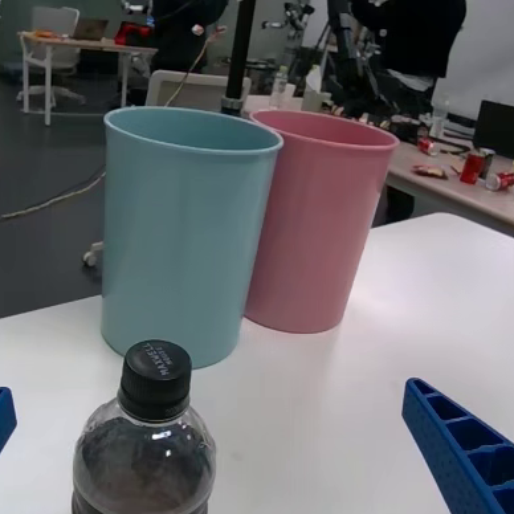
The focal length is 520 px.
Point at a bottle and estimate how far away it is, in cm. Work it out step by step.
Pixel: (142, 508)
Endpoints: (71, 499), (206, 505)
Size in pixels = √((206 - 71)² + (505 - 499)²) = 135 px
Real size ≈ 6.3 cm
Depth = focal length × real size / size in pixels = 520 × 6.3 / 135 = 24.3 cm
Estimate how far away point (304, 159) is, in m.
0.507
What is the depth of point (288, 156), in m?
0.514
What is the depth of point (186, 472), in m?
0.230
